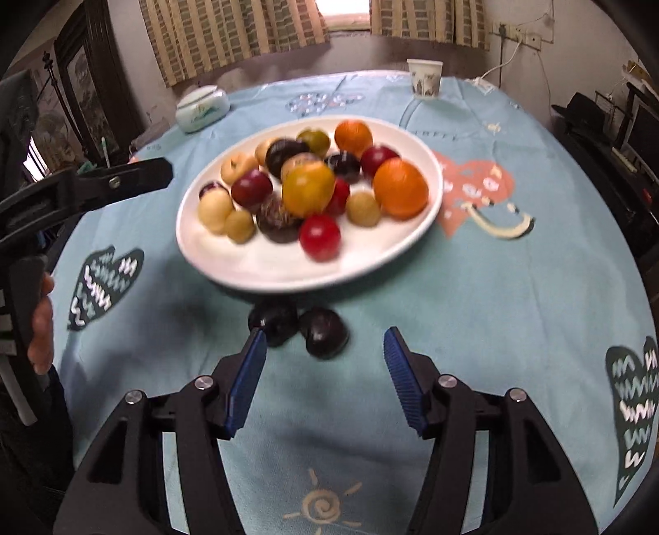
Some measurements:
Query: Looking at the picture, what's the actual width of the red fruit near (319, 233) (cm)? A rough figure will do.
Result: 3
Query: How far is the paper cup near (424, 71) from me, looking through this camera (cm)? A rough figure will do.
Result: 34
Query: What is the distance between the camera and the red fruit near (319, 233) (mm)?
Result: 173
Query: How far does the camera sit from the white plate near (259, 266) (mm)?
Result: 196
